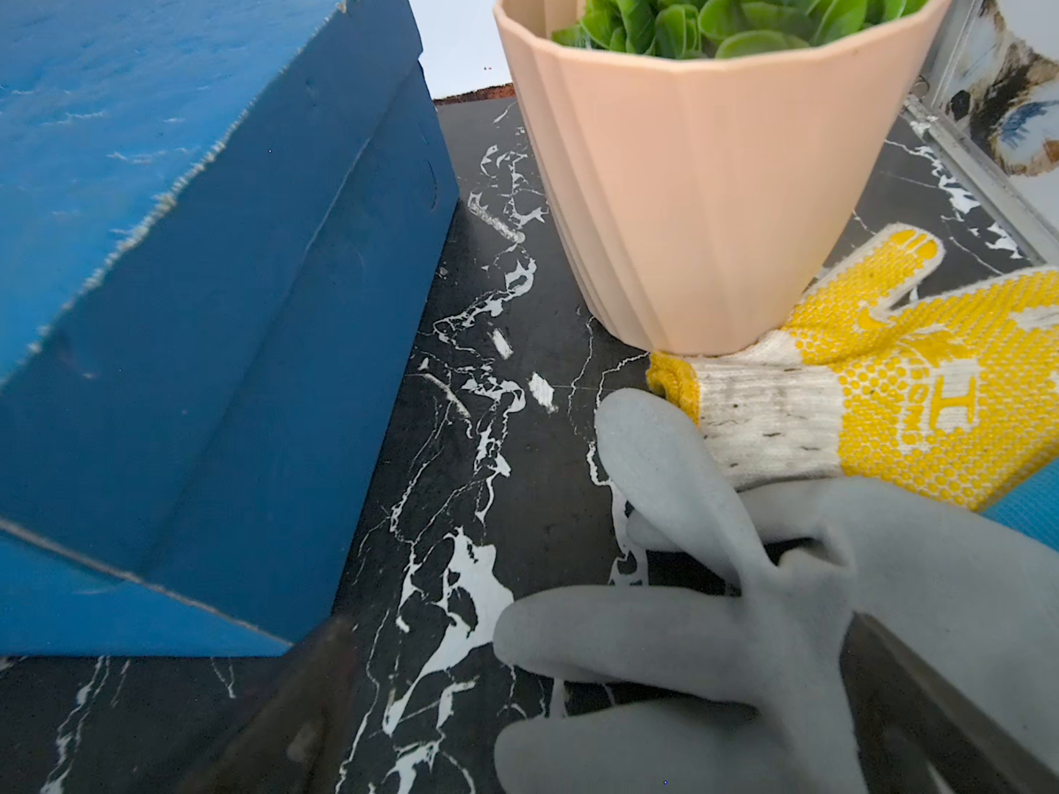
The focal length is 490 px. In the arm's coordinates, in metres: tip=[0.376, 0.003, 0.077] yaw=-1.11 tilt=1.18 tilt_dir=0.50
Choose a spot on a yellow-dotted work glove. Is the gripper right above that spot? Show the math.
Yellow-dotted work glove: pixel (985, 371)
Where the gripper would land: (617, 686)
Error right in the picture ~ 0.135 m
Error up in the picture ~ 0.093 m
Picture right, in the arm's axes = (cos(yaw), sin(yaw)) = (cos(-1.11), sin(-1.11)) = (0.445, -0.896)
Picture up, in the arm's axes = (-sin(yaw), cos(yaw)) = (0.896, 0.445)
Move = error right * picture right + error up * picture up = 0.135 * (0.445, -0.896) + 0.093 * (0.896, 0.445) = (0.143, -0.080) m
Target = tip + move = (0.376, 0.003) + (0.143, -0.080) = (0.519, -0.077) m
Length of the move = sqrt(0.143**2 + (-0.080)**2) = 0.164 m
Lined up (within 0.02 m)? 0.164 >= 0.02, so no
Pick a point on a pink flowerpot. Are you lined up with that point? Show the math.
Pink flowerpot: pixel (702, 164)
Where the gripper would land: (617, 686)
Error right in the picture ~ 0.030 m
Error up in the picture ~ 0.100 m
Picture right, in the arm's axes = (cos(yaw), sin(yaw)) = (cos(-1.11), sin(-1.11)) = (0.445, -0.896)
Picture up, in the arm's axes = (-sin(yaw), cos(yaw)) = (0.896, 0.445)
Move = error right * picture right + error up * picture up = 0.030 * (0.445, -0.896) + 0.100 * (0.896, 0.445) = (0.103, 0.018) m
Target = tip + move = (0.376, 0.003) + (0.103, 0.018) = (0.479, 0.021) m
Length of the move = sqrt(0.103**2 + 0.018**2) = 0.105 m
Lined up (within 0.02 m)? 0.105 >= 0.02, so no
